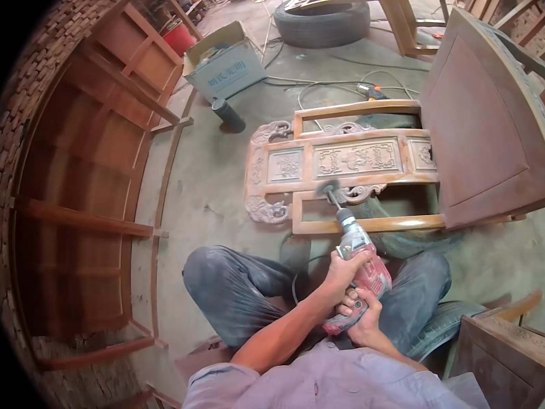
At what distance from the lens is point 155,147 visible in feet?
3.845

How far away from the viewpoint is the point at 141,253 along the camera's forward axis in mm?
1049

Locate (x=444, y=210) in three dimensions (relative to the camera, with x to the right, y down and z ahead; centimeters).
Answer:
(45.3, 1.2, 41.9)

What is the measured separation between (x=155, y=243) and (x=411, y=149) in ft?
3.956

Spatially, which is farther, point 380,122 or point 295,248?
point 295,248

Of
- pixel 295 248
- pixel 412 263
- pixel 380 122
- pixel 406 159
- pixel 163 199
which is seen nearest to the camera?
pixel 412 263

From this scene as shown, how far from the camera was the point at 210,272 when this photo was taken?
336 millimetres

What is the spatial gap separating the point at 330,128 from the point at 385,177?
23.5 cm

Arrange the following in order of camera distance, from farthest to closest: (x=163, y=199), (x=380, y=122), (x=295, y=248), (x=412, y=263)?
1. (x=163, y=199)
2. (x=295, y=248)
3. (x=380, y=122)
4. (x=412, y=263)

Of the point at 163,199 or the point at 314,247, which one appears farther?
the point at 163,199

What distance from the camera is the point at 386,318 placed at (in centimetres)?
38.0

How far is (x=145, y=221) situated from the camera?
1.078 m

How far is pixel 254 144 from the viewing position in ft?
2.298

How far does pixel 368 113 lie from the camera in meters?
0.590

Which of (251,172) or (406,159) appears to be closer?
(406,159)

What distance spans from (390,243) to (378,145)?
28.7 centimetres

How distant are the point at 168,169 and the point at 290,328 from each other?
3.454ft

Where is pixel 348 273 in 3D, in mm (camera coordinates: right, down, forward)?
(150, 139, 389)

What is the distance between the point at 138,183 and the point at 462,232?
1.627m

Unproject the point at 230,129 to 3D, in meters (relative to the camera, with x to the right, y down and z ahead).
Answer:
(-0.215, -0.369, 0.983)

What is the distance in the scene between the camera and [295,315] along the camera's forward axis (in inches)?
13.77

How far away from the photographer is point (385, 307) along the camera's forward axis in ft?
1.292

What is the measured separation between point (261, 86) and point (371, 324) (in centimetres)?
114.9
